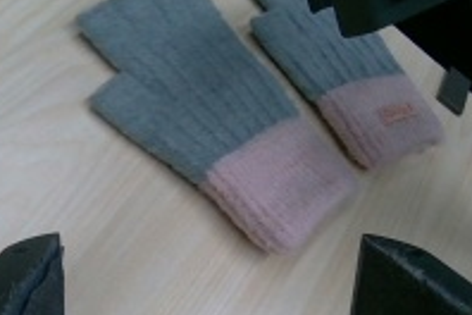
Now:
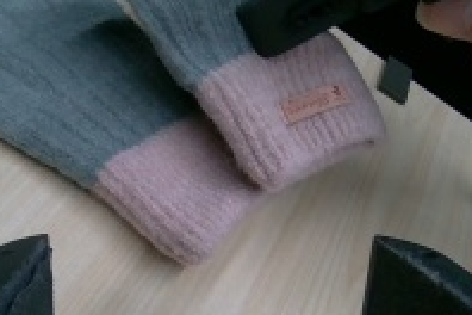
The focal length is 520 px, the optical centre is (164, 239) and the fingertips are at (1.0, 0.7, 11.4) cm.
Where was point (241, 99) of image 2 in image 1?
[350, 110]
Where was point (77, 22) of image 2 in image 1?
[185, 29]
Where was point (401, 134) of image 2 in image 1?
[454, 145]
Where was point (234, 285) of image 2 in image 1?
[307, 274]
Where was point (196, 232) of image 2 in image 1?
[286, 230]
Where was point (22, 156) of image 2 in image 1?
[142, 151]
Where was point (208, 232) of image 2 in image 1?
[295, 230]
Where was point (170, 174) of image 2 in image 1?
[265, 177]
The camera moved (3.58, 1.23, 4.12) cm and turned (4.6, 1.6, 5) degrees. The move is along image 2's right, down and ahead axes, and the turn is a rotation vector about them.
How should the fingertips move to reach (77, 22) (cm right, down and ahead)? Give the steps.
In image 1: (185, 29)
Lens distortion: small
With the camera's turn undone = (185, 29) rotated by (-4.6, -1.6, -5) degrees = (154, 76)
Parallax in x = 154 − 77 = 77 px
Pixels from centre = 154 − 164 = -10 px
Depth = (focal length × move right − pixels from centre × move ahead) ÷ parallax = (520 × 3.58 − (-10) × 4.12) ÷ 77 = (1861.6 − (-41.2)) ÷ 77 = 1902.8 ÷ 77 = 24.7 cm
Right of the camera = (x − centre x) × depth ÷ focal length = (77 − 164) × 24.7 ÷ 520 = -4.1 cm
Down from the camera = (y − centre y) × depth ÷ focal length = (22 − 239) × 24.7 ÷ 520 = -10.3 cm
From the fingertips = (right, down, depth) − fingertips = (-4.1, -10.3, 24.7) − (1.0, 0.7, 11.4) = (-5.1, -11.0, 13.3) cm
Between the fingers? no
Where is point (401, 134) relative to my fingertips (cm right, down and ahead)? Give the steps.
In image 1: (454, 145)
Lens distortion: small
With the camera's turn undone = (454, 145) rotated by (-4.6, -1.6, -5) degrees = (425, 165)
Parallax in y = 165 − 134 = 31 px
Pixels from centre = 165 − 239 = -74 px
Depth = (focal length × move down − pixels from centre × move ahead) ÷ parallax = (520 × 1.23 − (-74) × 4.12) ÷ 31 = (639.6 − (-304.88)) ÷ 31 = 944.48 ÷ 31 = 30.5 cm
Right of the camera = (x − centre x) × depth ÷ focal length = (401 − 164) × 30.5 ÷ 520 = 13.9 cm
Down from the camera = (y − centre y) × depth ÷ focal length = (134 − 239) × 30.5 ÷ 520 = -6.2 cm
From the fingertips = (right, down, depth) − fingertips = (13.9, -6.2, 30.5) − (1.0, 0.7, 11.4) = (12.9, -6.9, 19.1) cm
Between the fingers? no
